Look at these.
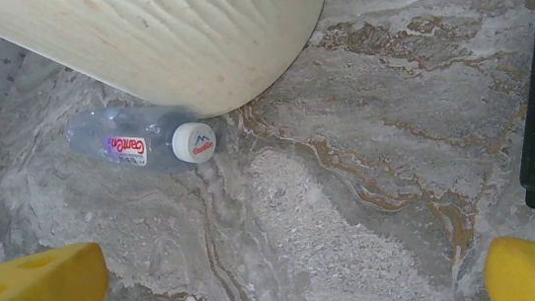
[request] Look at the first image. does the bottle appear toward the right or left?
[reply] Left
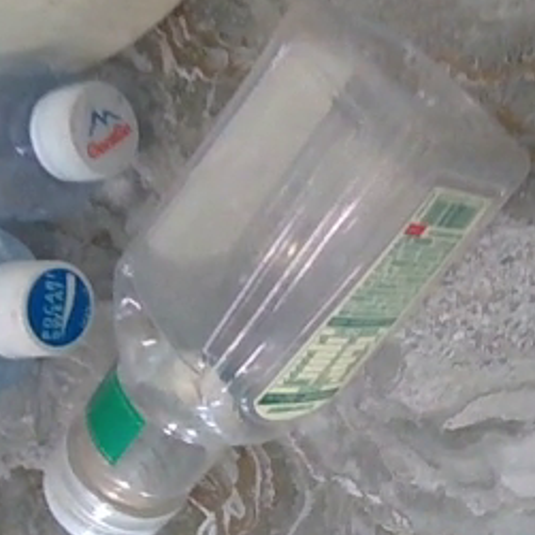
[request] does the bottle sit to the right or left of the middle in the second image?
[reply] Right
